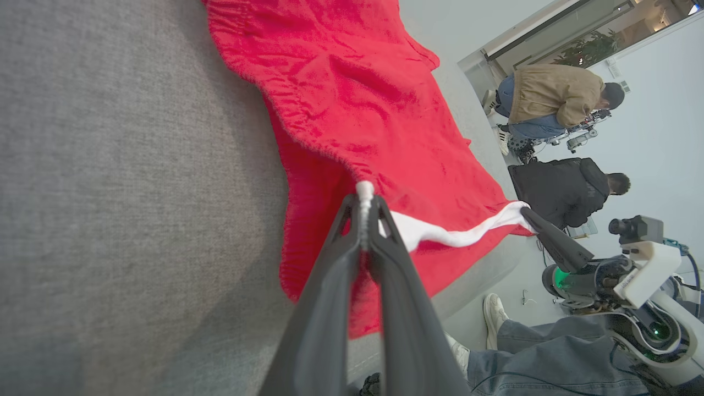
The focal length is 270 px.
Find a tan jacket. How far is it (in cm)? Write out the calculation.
Pixel: (558, 89)
Edges: (555, 114), (559, 65)
Span in the image = √((559 - 555)² + (114 - 65)²) = 49 px
Actual span ≈ 30.7 cm
Distance = focal length × actual span / span in the image = 270 × 30.7 / 49 = 169.2 cm
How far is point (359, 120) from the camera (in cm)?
17.1
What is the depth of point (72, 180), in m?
0.08
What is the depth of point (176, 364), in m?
0.09
